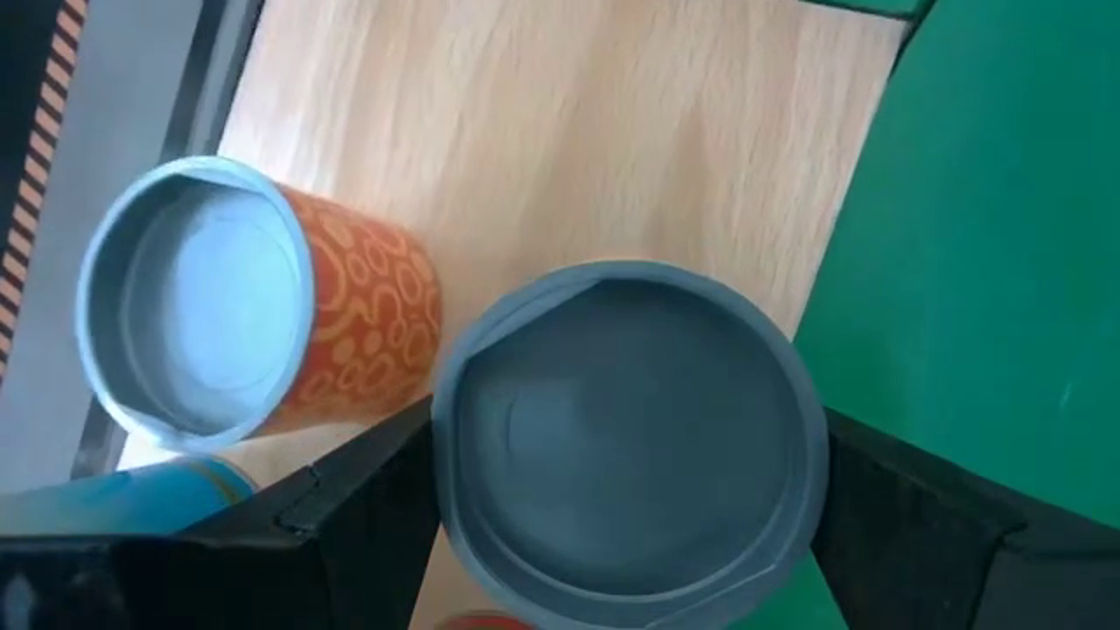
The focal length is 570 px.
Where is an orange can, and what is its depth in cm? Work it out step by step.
Position in the image: (263, 315)
Opposite edges: (203, 450), (305, 193)
Span in the image = √((305 - 203)² + (450 - 193)²) = 277 px
True span ≈ 5.7 cm
Distance from the camera = focal length × true span / span in the image = 570 × 5.7 / 277 = 11.7 cm
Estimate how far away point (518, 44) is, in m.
0.164
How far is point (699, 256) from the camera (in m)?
0.148
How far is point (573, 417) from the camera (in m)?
0.098
